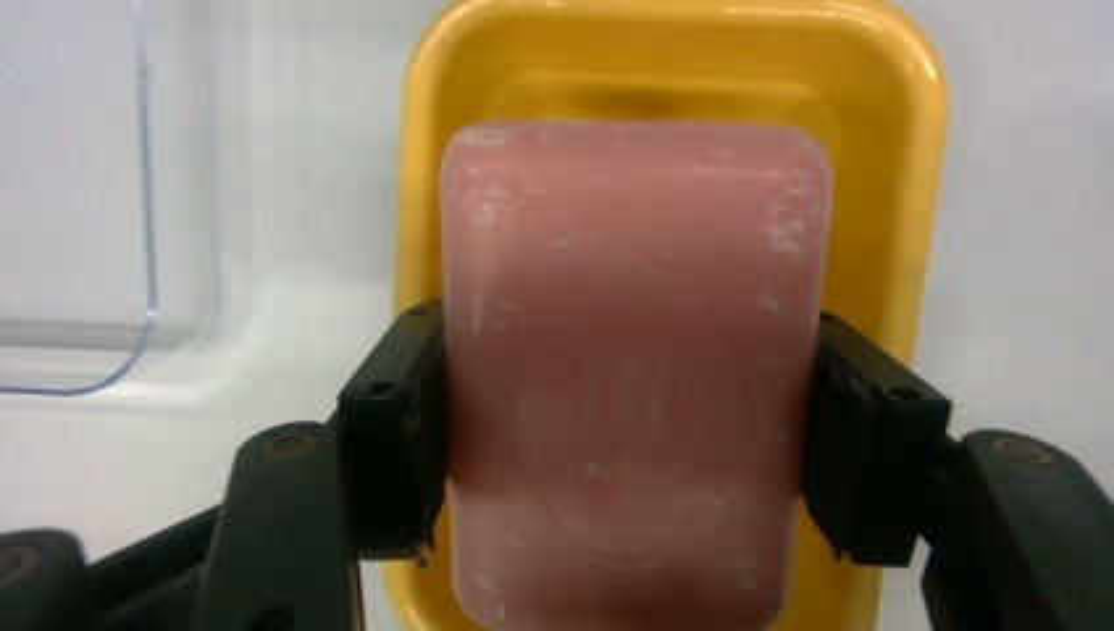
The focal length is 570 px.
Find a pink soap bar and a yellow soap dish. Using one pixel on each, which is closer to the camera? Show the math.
Pink soap bar: at (637, 356), depth ~ 6.8 cm
Yellow soap dish: at (907, 159), depth ~ 9.6 cm
Comparison: 6.8 < 9.6
Closer: pink soap bar
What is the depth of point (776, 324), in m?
0.07
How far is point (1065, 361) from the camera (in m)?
0.13
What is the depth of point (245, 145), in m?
0.14
